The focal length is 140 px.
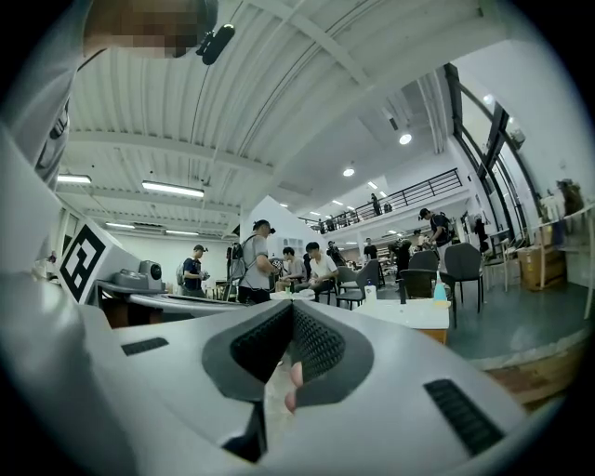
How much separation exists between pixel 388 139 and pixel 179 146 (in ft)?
22.842

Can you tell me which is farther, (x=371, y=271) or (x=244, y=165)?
(x=244, y=165)

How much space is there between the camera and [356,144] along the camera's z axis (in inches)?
201.27

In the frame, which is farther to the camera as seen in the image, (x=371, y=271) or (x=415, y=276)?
(x=371, y=271)

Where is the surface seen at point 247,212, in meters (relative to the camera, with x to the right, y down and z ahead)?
(-1.291, -0.565, 3.611)

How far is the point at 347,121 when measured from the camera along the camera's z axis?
1.323 m

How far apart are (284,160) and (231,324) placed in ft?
7.754

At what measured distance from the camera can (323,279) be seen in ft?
6.475

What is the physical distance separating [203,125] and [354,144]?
18.918 feet

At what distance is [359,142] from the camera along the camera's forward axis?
4996mm

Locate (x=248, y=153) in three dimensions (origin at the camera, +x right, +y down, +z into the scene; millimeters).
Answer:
(-758, -1275, 2007)

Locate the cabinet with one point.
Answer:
[423, 316]

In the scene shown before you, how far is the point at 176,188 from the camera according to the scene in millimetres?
1938

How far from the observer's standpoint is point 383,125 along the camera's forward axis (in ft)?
13.236

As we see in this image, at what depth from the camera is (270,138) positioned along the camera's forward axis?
1.777 meters

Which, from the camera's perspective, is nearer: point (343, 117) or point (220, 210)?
point (343, 117)

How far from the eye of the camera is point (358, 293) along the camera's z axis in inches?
60.58

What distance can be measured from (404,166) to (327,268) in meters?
6.442
